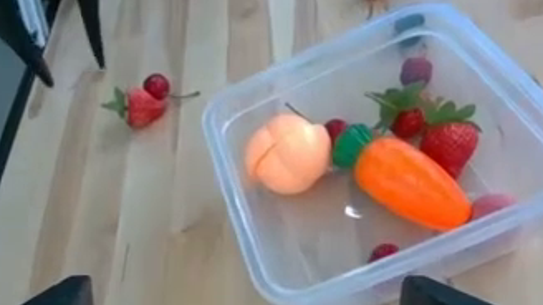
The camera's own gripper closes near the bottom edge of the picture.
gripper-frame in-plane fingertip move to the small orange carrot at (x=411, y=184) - Right by 10.0 centimetres, down by 3.7 centimetres
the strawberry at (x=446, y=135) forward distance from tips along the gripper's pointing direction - 21.6 centimetres
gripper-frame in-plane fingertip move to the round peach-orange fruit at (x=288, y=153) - Right by 3.7 centimetres, down by 3.0 centimetres
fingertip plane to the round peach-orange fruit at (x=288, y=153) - 23.1 centimetres
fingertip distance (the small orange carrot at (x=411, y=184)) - 21.7 centimetres
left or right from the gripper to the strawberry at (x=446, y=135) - Right
